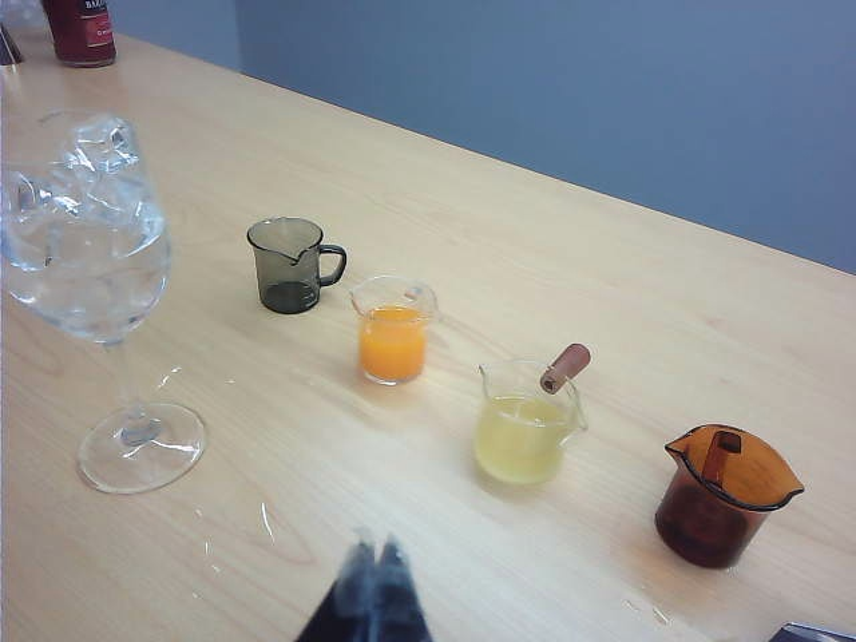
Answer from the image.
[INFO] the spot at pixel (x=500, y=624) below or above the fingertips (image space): below
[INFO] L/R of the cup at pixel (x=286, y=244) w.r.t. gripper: left
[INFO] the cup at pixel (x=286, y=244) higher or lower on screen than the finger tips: higher
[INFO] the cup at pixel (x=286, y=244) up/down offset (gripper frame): 0.131 meters down
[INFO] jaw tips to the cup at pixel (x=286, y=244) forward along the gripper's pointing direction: 0.402 meters
